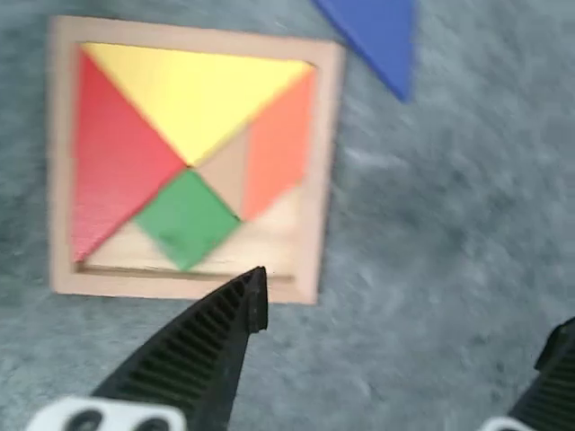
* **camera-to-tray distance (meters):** 0.192
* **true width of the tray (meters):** 0.133
